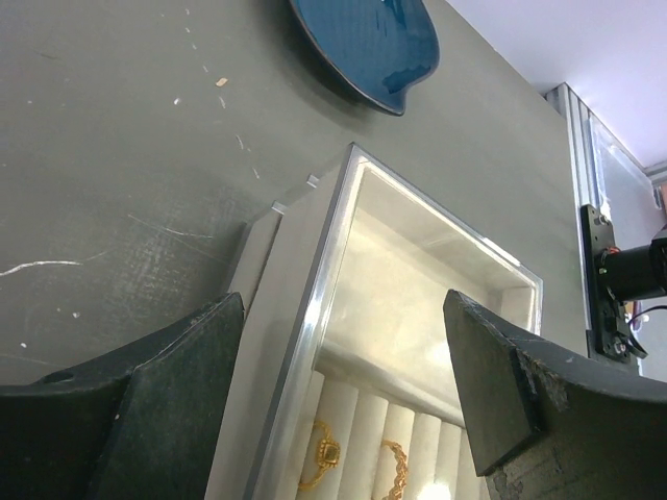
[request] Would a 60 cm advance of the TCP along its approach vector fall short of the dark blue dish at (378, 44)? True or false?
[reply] False
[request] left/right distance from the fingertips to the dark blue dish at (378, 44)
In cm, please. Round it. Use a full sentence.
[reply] The left-right offset of the dark blue dish at (378, 44) with respect to the end effector is 3 cm to the right.
